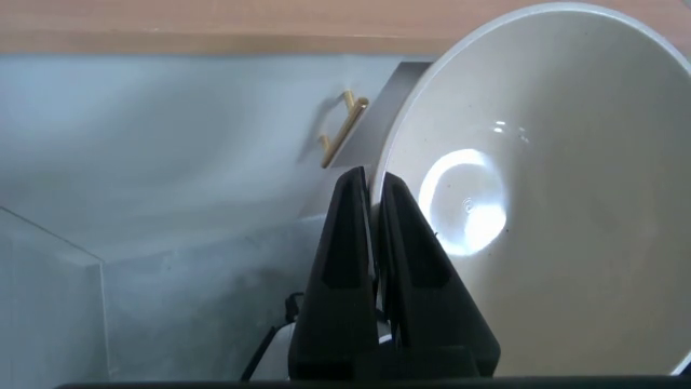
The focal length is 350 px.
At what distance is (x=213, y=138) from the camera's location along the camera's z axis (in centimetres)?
36.2

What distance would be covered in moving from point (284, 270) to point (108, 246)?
1.366ft

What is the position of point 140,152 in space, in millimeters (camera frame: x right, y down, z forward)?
(-203, -47, 348)

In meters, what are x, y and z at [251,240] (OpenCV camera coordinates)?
(-0.246, 0.107, 0.923)

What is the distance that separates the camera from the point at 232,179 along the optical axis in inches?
19.06

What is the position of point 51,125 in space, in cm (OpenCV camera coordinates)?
(-22.8, -5.8, 27.0)

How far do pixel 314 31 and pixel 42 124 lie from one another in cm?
22.2

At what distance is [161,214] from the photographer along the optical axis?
52.9 centimetres

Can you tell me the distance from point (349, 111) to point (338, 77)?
51 mm

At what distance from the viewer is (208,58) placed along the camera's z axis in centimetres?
25.3

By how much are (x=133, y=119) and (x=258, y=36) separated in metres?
0.148

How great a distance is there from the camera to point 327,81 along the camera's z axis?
1.063 ft

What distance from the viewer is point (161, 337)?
0.787 metres

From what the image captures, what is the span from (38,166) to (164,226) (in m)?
0.287

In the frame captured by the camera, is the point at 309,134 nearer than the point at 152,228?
Yes

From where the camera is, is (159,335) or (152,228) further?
(159,335)

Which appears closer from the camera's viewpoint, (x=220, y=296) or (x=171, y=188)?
(x=171, y=188)

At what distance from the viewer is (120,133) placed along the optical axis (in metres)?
0.307

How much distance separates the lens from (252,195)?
0.569 meters

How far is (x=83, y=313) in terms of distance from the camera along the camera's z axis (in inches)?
26.42

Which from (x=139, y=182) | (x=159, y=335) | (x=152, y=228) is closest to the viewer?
(x=139, y=182)

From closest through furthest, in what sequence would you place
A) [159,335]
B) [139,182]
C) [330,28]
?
1. [330,28]
2. [139,182]
3. [159,335]

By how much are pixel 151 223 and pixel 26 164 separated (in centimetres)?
25.7
